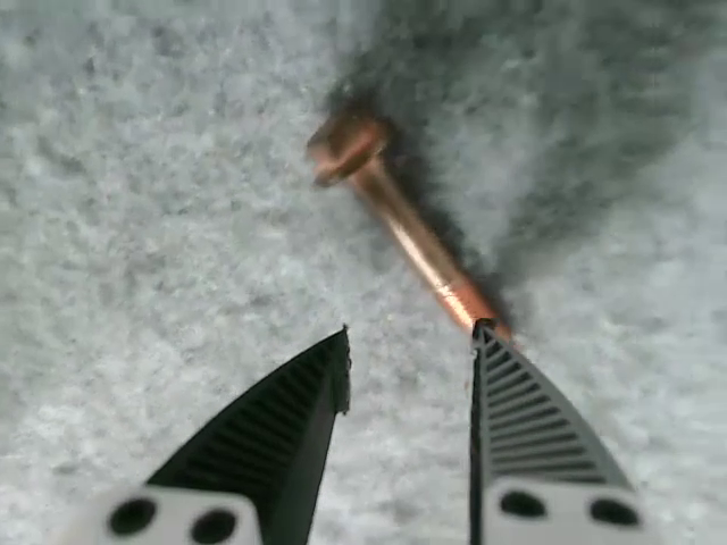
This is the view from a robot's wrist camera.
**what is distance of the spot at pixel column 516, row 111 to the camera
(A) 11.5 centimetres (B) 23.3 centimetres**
A

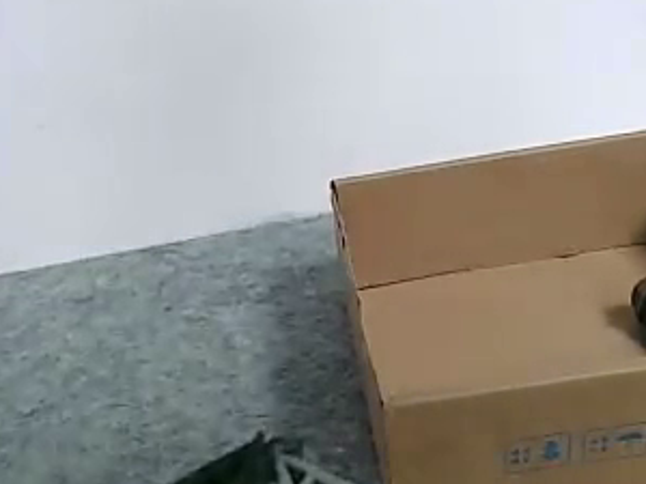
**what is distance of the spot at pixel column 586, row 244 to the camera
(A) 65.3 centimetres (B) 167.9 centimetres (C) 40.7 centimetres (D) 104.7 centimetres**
C

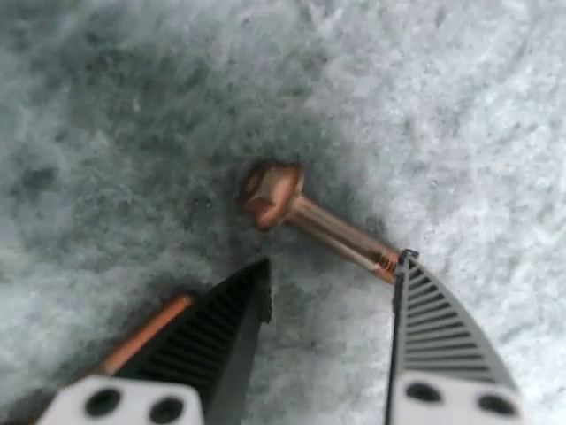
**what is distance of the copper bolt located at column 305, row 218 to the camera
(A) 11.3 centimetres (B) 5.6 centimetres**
A

